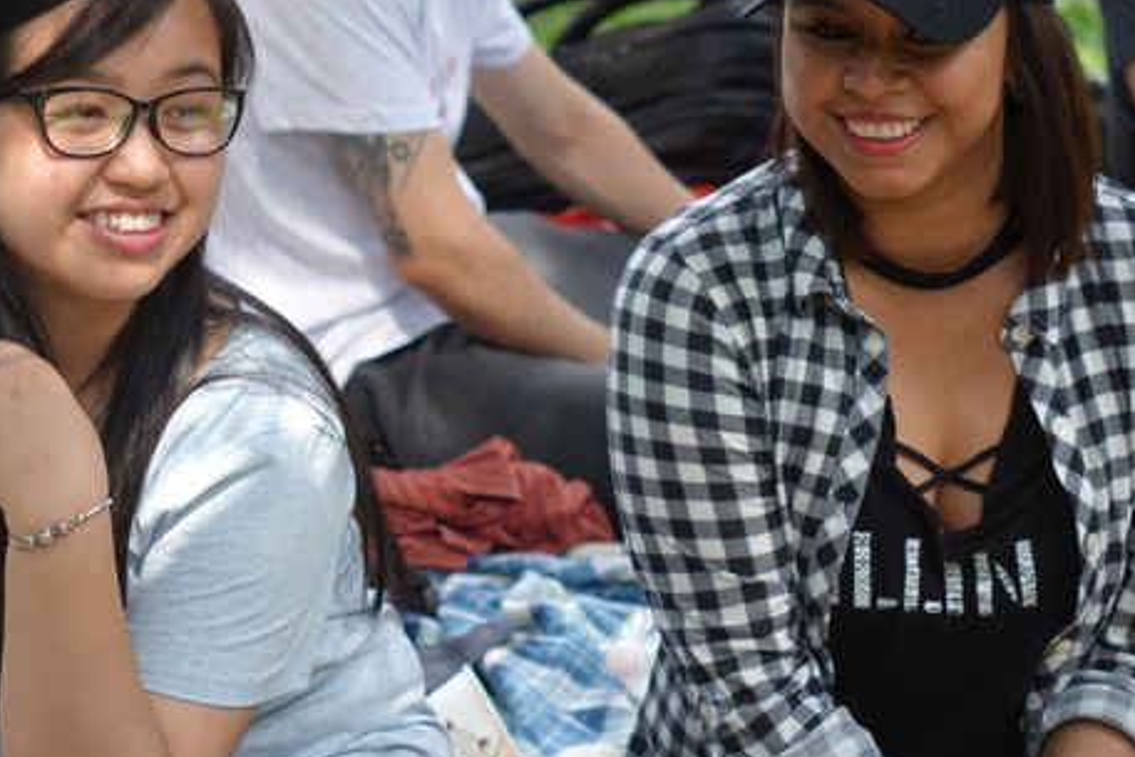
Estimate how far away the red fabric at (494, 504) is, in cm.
359.6
